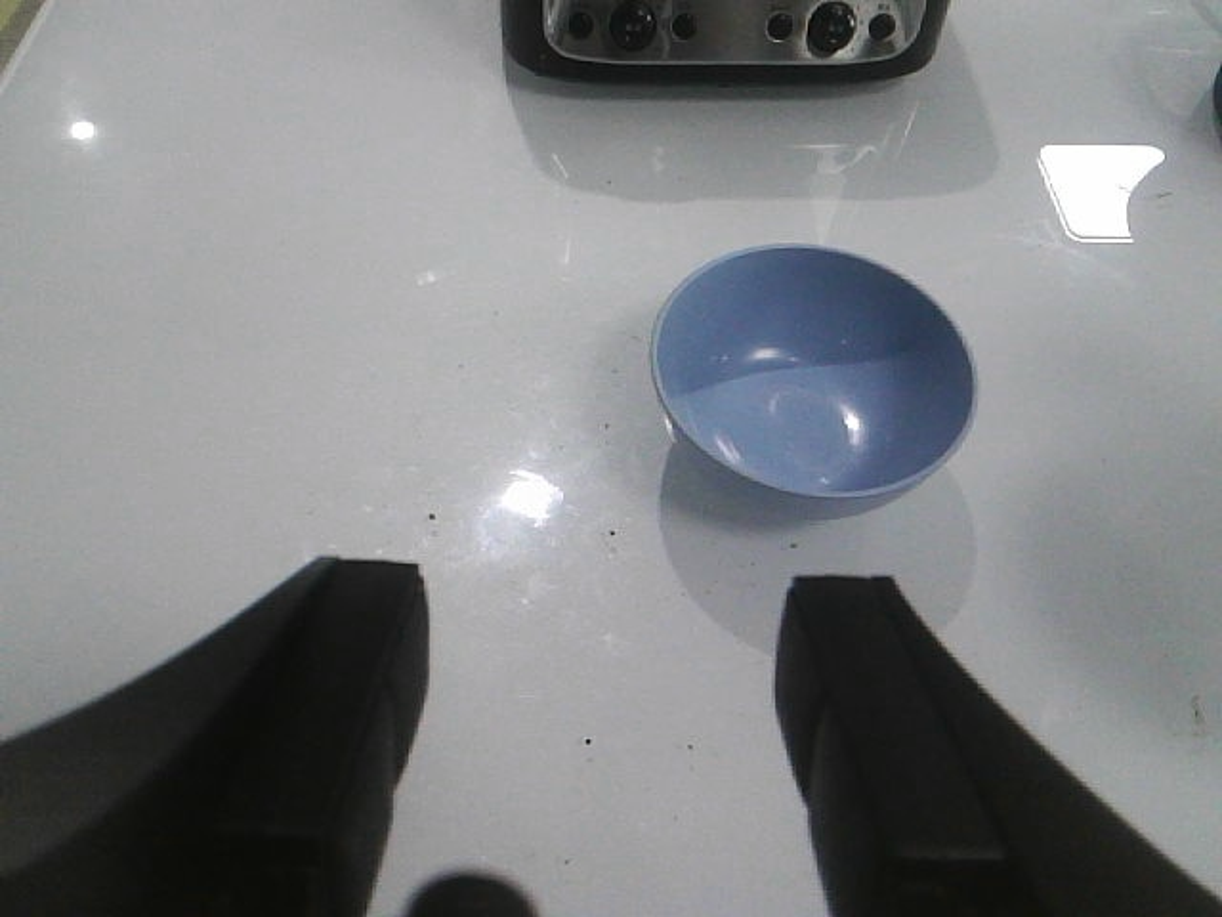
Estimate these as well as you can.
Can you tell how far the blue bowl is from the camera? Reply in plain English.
Somewhere near 44.7 centimetres.
